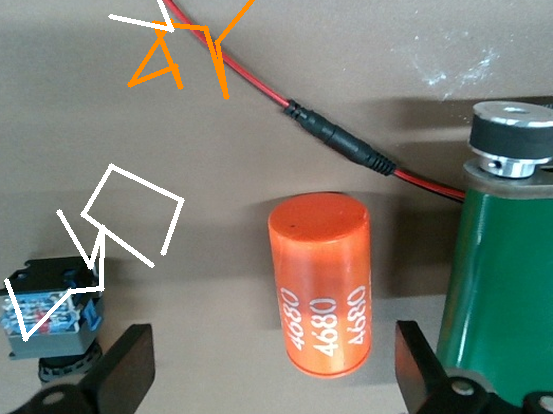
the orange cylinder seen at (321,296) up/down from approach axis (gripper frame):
Up 0.8 centimeters
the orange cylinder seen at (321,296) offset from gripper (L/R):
Right 1.8 centimeters
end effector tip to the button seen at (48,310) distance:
11.2 centimeters
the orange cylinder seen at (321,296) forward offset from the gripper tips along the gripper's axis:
1.7 centimeters
